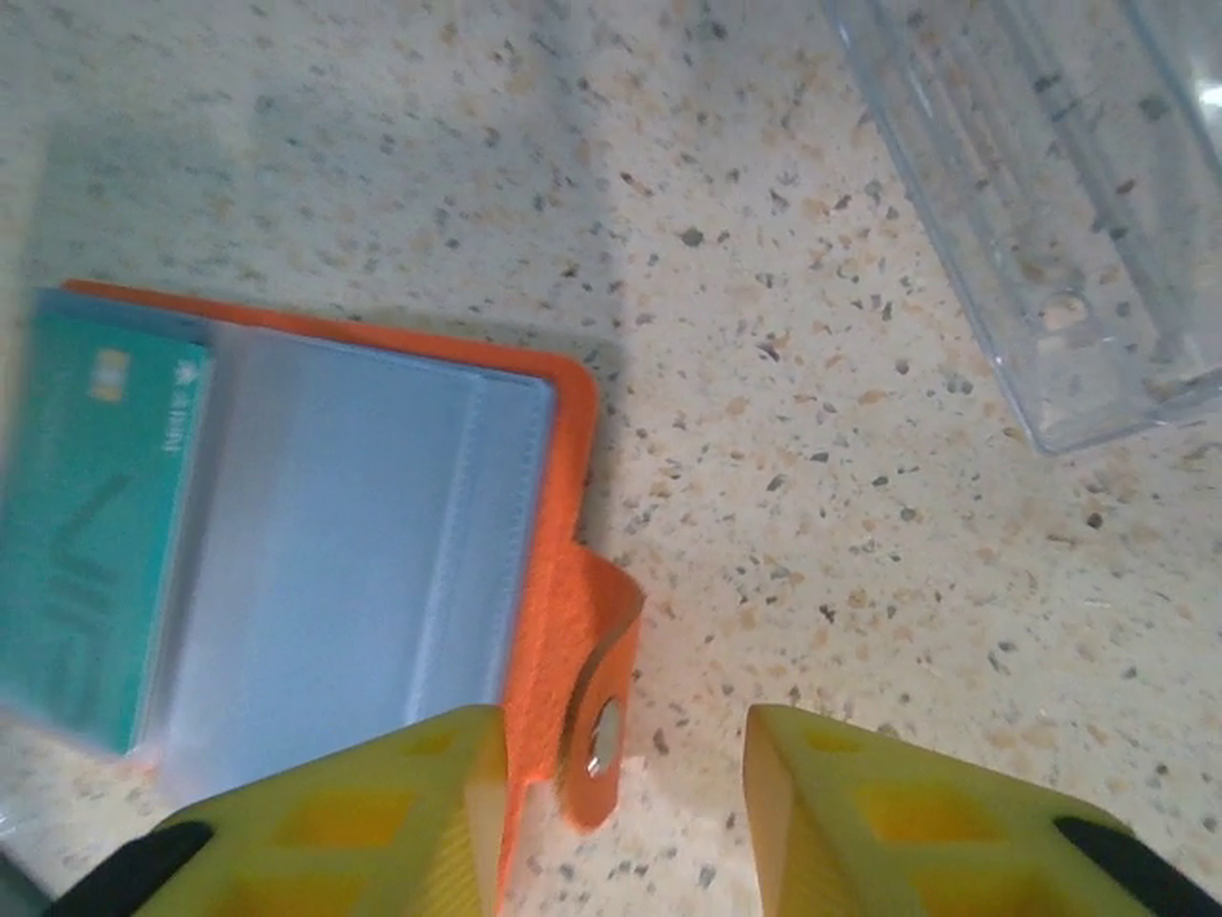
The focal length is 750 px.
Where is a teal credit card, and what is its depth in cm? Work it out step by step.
Pixel: (111, 396)
Opposite edges: (51, 724), (122, 329)
Apparent span = √((122 − 51)² + (724 − 329)²) = 401 px
Actual span ≈ 8.7 cm
Distance = focal length × actual span ÷ apparent span = 750 × 8.7 ÷ 401 = 16.3 cm
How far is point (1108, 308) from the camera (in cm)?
10.9
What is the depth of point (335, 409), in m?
0.139
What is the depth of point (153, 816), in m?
0.164
